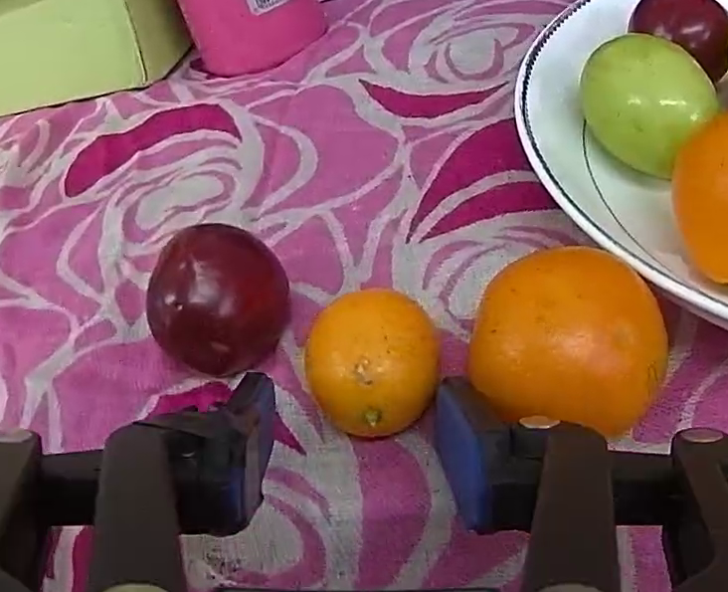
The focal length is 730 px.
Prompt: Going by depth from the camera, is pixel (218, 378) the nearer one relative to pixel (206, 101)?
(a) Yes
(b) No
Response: a

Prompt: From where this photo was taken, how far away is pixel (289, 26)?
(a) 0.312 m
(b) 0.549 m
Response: a

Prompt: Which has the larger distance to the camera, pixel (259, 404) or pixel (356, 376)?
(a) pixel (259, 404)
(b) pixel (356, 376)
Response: b

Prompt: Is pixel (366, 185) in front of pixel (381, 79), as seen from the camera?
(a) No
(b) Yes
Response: b

